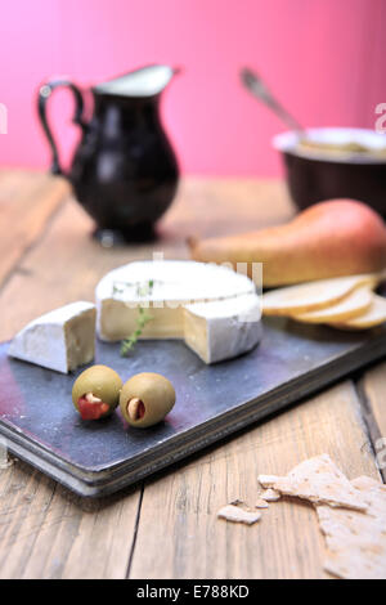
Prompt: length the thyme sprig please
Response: 0.049 meters.

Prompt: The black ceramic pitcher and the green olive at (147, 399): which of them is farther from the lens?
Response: The black ceramic pitcher.

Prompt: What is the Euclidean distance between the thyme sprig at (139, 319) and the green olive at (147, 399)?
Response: 0.114 meters.

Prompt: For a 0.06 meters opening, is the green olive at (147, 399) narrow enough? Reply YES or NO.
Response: YES.

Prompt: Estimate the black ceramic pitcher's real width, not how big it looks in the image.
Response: 0.094 meters.

